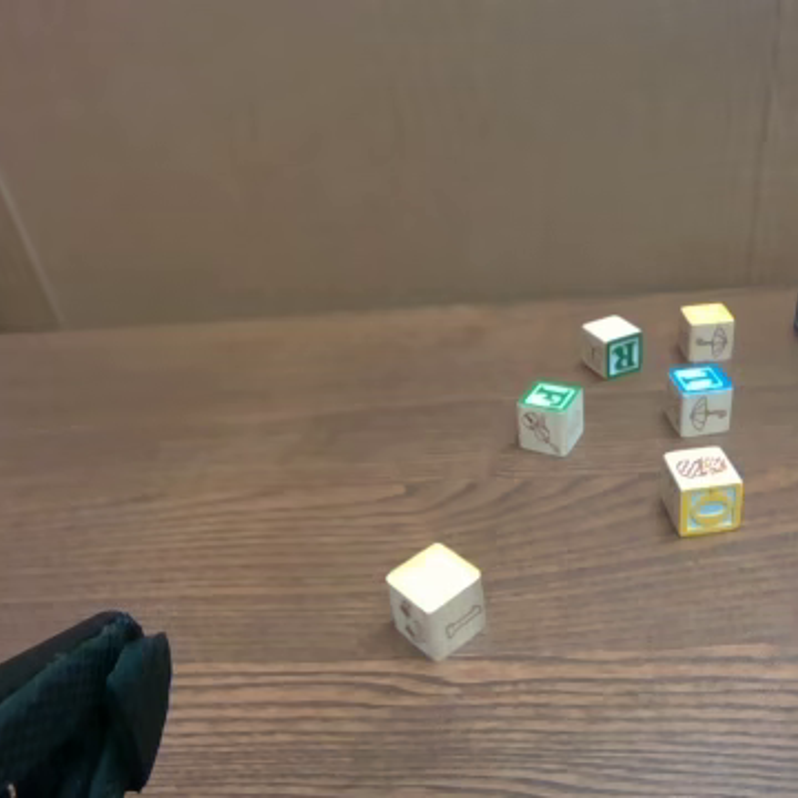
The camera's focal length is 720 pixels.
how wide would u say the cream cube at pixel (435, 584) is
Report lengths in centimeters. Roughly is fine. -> Maybe 4 cm.
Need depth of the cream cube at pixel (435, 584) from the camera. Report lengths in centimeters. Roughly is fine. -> Close to 30 cm.
